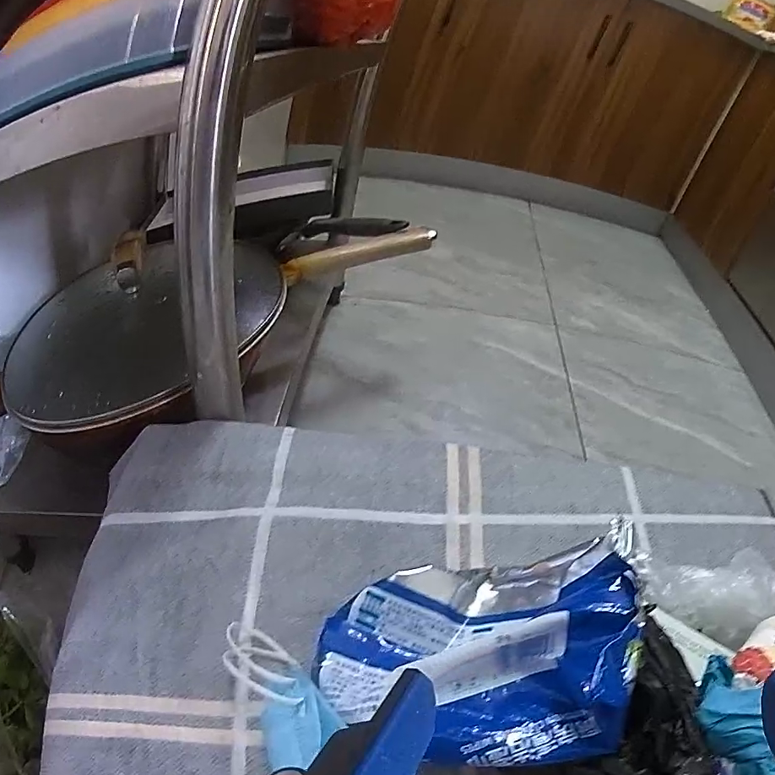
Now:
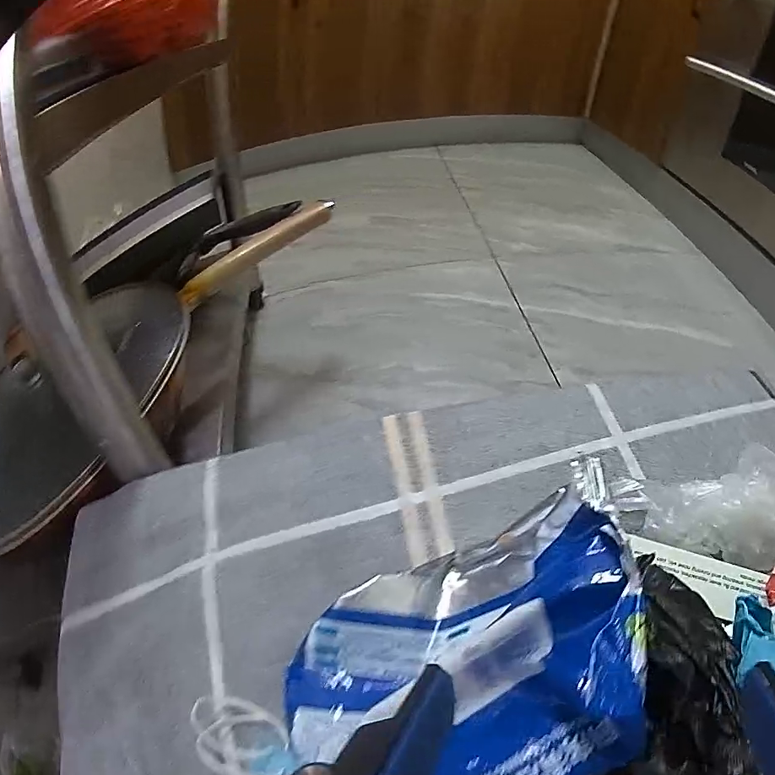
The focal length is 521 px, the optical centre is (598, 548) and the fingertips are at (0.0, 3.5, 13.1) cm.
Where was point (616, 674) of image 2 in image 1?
[612, 679]
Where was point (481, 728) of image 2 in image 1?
[490, 702]
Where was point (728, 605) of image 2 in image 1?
[699, 664]
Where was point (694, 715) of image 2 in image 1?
[659, 732]
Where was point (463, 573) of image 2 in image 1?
[496, 586]
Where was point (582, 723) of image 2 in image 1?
[572, 717]
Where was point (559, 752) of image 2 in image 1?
[549, 734]
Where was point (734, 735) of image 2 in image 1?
[688, 752]
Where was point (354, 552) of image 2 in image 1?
[397, 547]
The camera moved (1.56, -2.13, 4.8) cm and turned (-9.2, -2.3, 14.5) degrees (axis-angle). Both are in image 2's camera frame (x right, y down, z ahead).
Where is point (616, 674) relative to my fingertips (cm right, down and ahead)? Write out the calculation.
In image 1: (612, 679)
Lens distortion: small
Without the rotation = (612, 679) rotated by (9.2, 2.3, -14.5) degrees = (653, 584)
Parallax in y = 584 - 674 = -90 px
Pixels from centre = 584 - 548 = 36 px
Depth = (focal length × move down - pixels from centre × move ahead) / parallax = (521 × (-2.13) - 36 × 4.8) / (-90) = (-1109.73 - 172.8) / (-90) = -1282.53 / (-90) = 14.3 cm
Right of the camera = (x - centre x) × depth / focal length = (616 - 598) × 14.3 / 521 = 0.5 cm
Down from the camera = (y - centre y) × depth / focal length = (674 - 548) × 14.3 / 521 = 3.5 cm
From the fingertips = (right, down, depth) - fingertips = (0.5, 3.5, 14.3) - (0.0, 3.5, 13.1) = (0.5, 0.0, 1.2) cm
Would closing now pinch that exact spot? maybe
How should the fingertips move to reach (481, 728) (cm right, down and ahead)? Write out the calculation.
In image 1: (490, 702)
Lens distortion: small
Without the rotation = (490, 702) rotated by (9.2, 2.3, -14.5) degrees = (545, 633)
Parallax in y = 633 - 728 = -95 px
Pixels from centre = 633 - 548 = 85 px
Depth = (focal length × move down - pixels from centre × move ahead) / parallax = (521 × (-2.13) - 85 × 4.8) / (-95) = (-1109.73 - 408) / (-95) = -1517.73 / (-95) = 16.0 cm
Right of the camera ≈ -3.8 cm
Down from the camera ≈ 5.9 cm
From the fingertips = (right, down, depth) - fingertips = (-3.8, 5.9, 16.0) - (0.0, 3.5, 13.1) = (-3.8, 2.4, 2.9) cm
Would closing now pinch that exact spot? no
